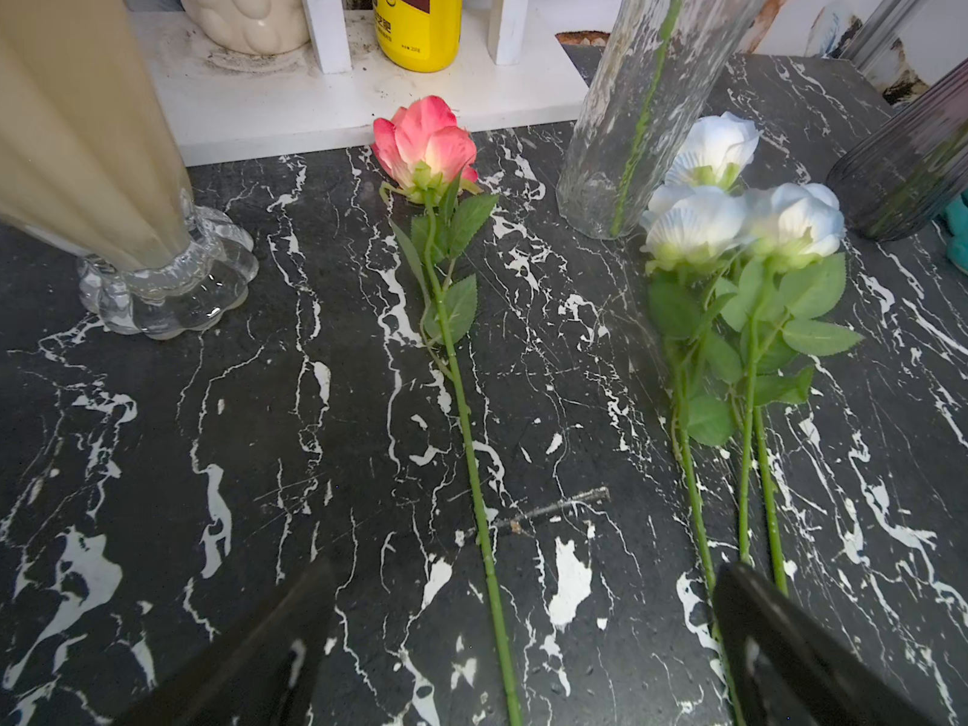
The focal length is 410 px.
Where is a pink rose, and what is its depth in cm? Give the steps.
Location: (429, 142)
Edge pixels: (382, 168), (468, 132)
Span in the image = √((468 - 382)² + (168 - 132)²) = 93 px
Physical span ≈ 7.0 cm
Distance = focal length × physical span / span in the image = 410 × 7.0 / 93 = 30.9 cm
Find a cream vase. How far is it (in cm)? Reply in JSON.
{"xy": [67, 137], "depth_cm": 14.5}
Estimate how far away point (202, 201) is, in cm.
28.3
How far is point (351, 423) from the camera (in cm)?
24.2
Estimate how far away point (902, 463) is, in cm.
31.1
